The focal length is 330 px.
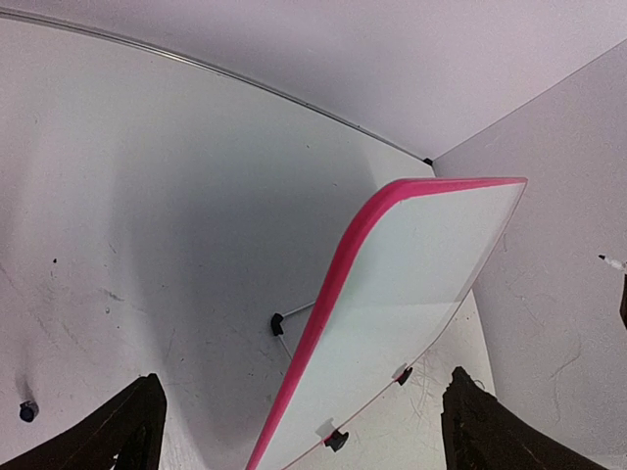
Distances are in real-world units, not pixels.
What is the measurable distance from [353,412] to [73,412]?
0.29 meters

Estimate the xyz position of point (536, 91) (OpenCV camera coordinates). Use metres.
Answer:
(0.578, -0.344, 0.647)

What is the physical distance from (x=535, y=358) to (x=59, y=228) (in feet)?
2.95

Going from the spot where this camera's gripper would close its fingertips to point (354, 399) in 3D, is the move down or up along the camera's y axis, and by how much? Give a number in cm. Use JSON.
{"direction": "down", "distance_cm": 11.2}

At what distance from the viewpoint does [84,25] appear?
36.2cm

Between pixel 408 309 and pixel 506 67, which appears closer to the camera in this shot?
pixel 408 309

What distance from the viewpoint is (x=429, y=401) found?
48.1 cm

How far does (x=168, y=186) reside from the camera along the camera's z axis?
35.3cm

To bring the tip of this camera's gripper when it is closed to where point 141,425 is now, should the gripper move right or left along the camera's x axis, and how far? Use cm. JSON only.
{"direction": "left", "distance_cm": 4.8}

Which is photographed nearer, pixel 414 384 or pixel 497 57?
pixel 414 384

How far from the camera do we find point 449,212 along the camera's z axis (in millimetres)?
165

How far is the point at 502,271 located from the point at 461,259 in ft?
1.85

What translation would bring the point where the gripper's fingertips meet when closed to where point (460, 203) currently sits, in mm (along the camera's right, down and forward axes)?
(86, -66, 78)

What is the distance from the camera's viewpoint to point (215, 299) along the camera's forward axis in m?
0.34

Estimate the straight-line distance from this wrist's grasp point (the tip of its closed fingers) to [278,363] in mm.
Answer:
276

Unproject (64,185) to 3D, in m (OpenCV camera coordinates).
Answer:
(-0.242, -0.044, 0.273)

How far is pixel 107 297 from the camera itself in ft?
0.87

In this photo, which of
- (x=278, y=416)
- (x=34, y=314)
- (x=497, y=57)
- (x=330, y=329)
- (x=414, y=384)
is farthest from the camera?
(x=497, y=57)

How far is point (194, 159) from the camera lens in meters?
0.39

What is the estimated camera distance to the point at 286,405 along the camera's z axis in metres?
0.15

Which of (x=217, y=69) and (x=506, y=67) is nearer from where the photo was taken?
(x=217, y=69)

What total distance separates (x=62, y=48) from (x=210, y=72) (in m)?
0.23

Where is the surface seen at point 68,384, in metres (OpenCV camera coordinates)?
(-0.199, 0.130, 0.210)

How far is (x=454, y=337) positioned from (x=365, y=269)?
594 millimetres

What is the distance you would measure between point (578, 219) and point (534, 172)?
161 millimetres

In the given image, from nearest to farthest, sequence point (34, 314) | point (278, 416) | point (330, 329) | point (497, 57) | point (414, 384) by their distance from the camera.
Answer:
point (330, 329), point (278, 416), point (34, 314), point (414, 384), point (497, 57)

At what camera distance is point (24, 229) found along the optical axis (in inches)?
9.13
